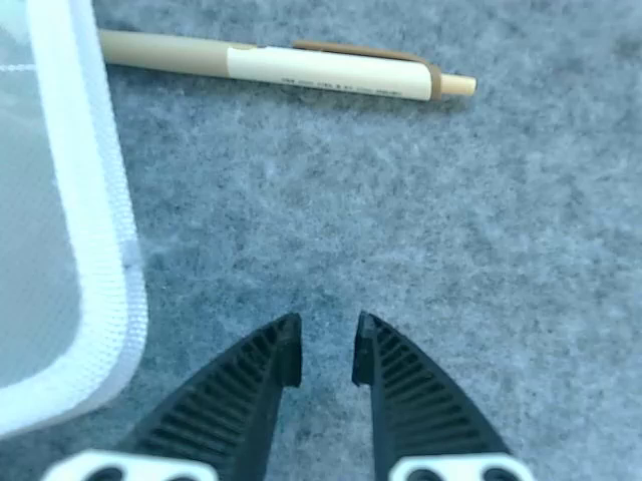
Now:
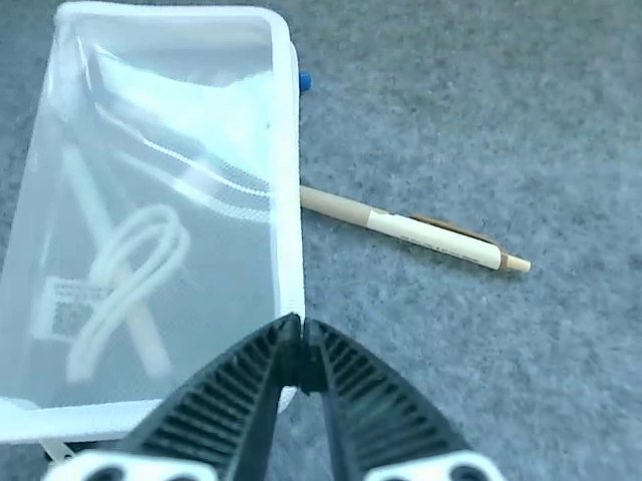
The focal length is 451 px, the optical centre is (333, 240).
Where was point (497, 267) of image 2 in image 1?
[427, 96]
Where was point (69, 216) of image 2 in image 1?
out of view
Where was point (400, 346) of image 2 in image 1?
[309, 240]
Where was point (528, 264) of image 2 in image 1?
[471, 82]
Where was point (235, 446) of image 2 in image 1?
on the gripper
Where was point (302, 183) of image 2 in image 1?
[122, 29]
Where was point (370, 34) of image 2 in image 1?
out of view
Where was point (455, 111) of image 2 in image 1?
out of view
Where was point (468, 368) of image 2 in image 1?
[407, 248]
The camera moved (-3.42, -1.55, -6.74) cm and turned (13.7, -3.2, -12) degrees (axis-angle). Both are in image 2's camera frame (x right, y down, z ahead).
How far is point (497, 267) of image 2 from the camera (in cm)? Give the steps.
In image 1: (427, 96)
Lens distortion: small
With the camera's turn undone = (427, 96) rotated by (-13.7, 3.2, 12) degrees = (465, 231)
Parallax in y = 231 - 267 = -36 px
Pixels from centre = 231 - 240 = -9 px
Depth = (focal length * move down - pixels from centre * move ahead) / parallax = (451 * (-1.55) - (-9) * (-6.74)) / (-36) = (-699.05 - 60.66) / (-36) = -759.71 / (-36) = 21.1 cm
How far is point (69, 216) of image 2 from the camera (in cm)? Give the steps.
In image 1: out of view, so can't triangulate
Estimated depth ~ 22.3 cm
